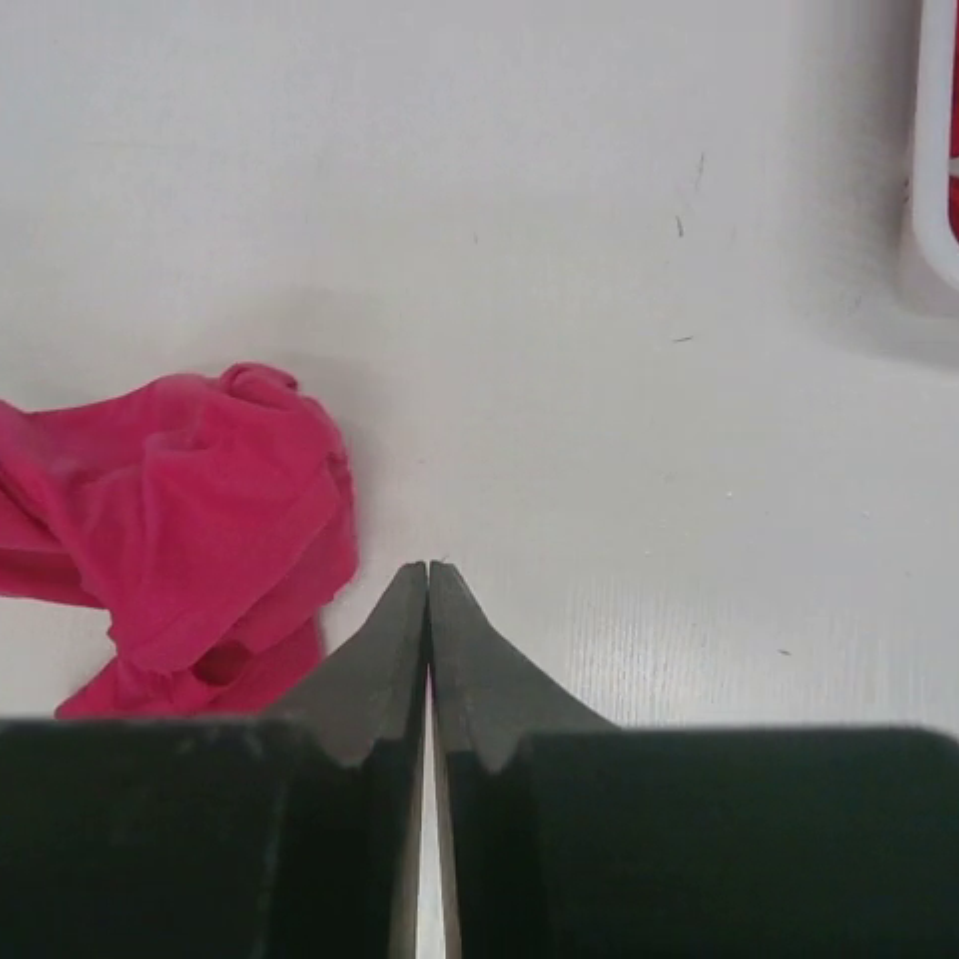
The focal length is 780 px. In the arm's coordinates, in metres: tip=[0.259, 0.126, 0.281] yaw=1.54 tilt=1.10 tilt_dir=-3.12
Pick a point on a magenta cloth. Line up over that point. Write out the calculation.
Magenta cloth: at (182, 504)
Where the gripper would land: (484, 634)
Error right in the picture ≈ -0.127 m
Error up in the picture ≈ 0.052 m
Picture right, in the arm's axes = (cos(yaw), sin(yaw)) = (cos(1.54), sin(1.54)) = (0.031, 1.000)
Picture up, in the arm's axes = (-sin(yaw), cos(yaw)) = (-1.000, 0.031)
Move = error right * picture right + error up * picture up = -0.127 * (0.031, 1.000) + 0.052 * (-1.000, 0.031) = (-0.056, -0.125) m
Goal = tip + move = (0.259, 0.126) + (-0.056, -0.125) = (0.203, 0.001) m
Distance to move = sqrt((-0.056)^2 + (-0.125)^2) = 0.137 m
Already lined up (within 0.02 m)? 0.137 >= 0.02, so no
